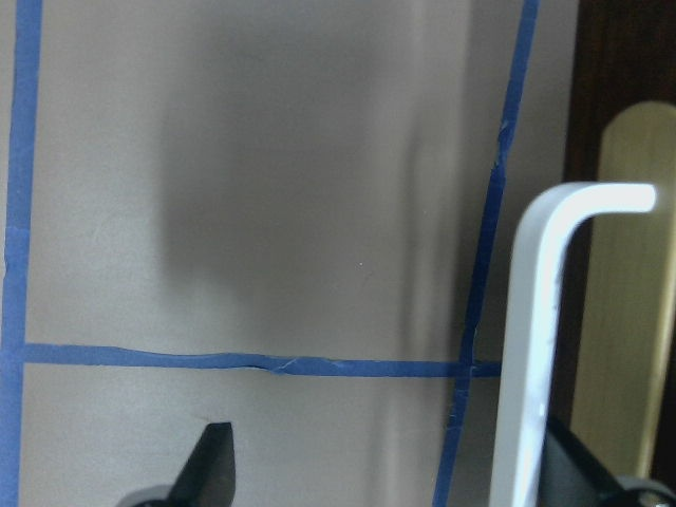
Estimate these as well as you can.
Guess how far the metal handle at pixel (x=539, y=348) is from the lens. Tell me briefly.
The metal handle at pixel (x=539, y=348) sits 15.6 centimeters from the camera.
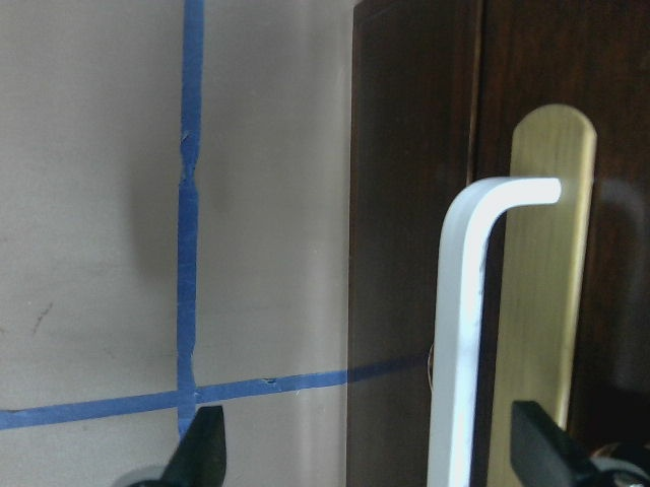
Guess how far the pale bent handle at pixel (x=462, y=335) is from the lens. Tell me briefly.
The pale bent handle at pixel (x=462, y=335) sits 13.5 centimeters from the camera.
